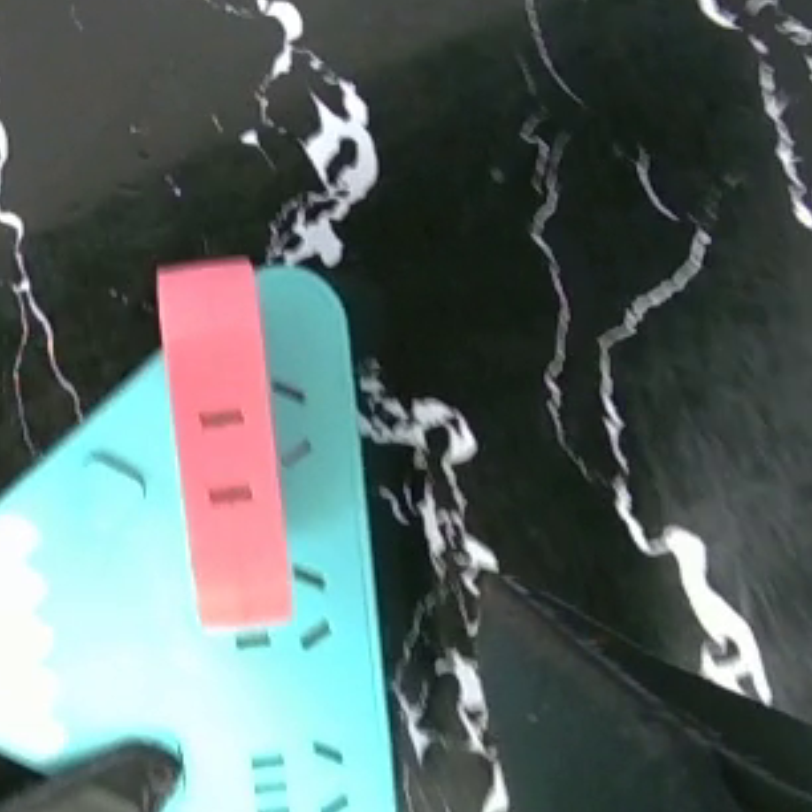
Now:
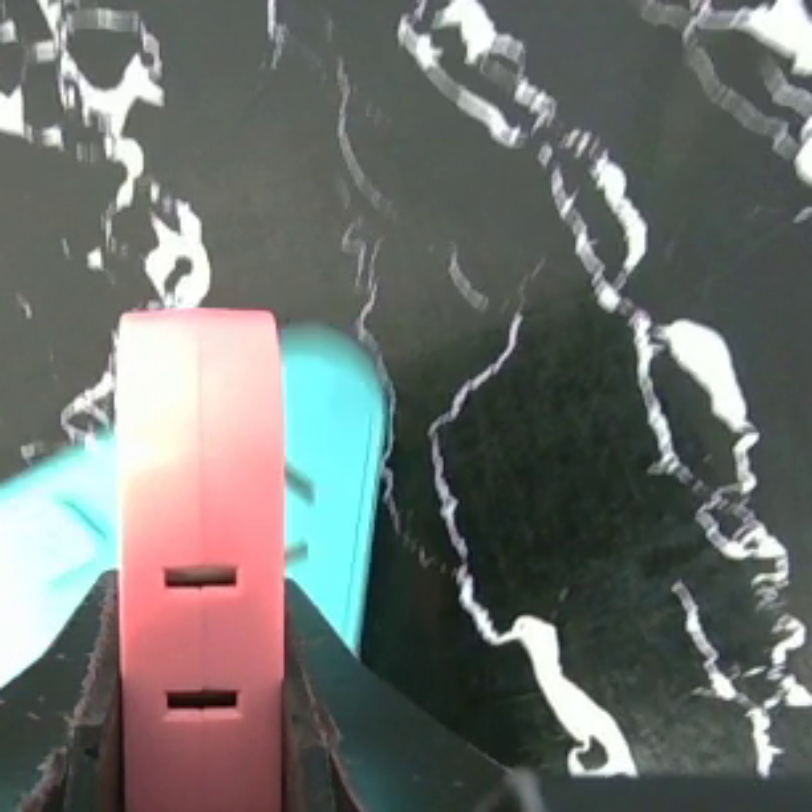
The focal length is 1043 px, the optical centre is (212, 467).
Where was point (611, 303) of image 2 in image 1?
[807, 225]
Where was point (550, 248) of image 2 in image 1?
[750, 162]
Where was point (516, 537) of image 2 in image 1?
[675, 456]
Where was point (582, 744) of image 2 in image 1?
[716, 642]
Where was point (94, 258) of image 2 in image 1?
[248, 138]
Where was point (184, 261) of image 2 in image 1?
[349, 144]
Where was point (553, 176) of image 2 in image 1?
[764, 72]
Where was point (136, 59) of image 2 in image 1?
out of view
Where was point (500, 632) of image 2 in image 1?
[651, 544]
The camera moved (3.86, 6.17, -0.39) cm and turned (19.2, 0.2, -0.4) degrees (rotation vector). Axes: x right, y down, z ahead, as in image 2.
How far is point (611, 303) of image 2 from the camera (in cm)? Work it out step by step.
Same point in image 1: (807, 225)
Lens distortion: small
Without the rotation = (807, 225) rotated by (-19.2, -0.2, 0.4) degrees = (791, 583)
Shift in y = 583 - 303 = 280 px
Pixels from centre = 583 - 467 = 116 px
Depth = (focal length · move down - pixels from centre · move ahead) / shift = (1043 · 6.17 - 116 · (-0.39)) / 280 = (6435.31 - (-45.24)) / 280 = 6480.55 / 280 = 23.1 cm
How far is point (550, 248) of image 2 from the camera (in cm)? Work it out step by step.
Same point in image 1: (750, 162)
Lens distortion: small
Without the rotation = (750, 162) rotated by (-19.2, -0.2, 0.4) degrees = (726, 524)
Shift in y = 524 - 248 = 276 px
Pixels from centre = 524 - 467 = 57 px
Depth = (focal length · move down - pixels from centre · move ahead) / shift = (1043 · 6.17 - 57 · (-0.39)) / 276 = (6435.31 - (-22.23)) / 276 = 6457.54 / 276 = 23.4 cm
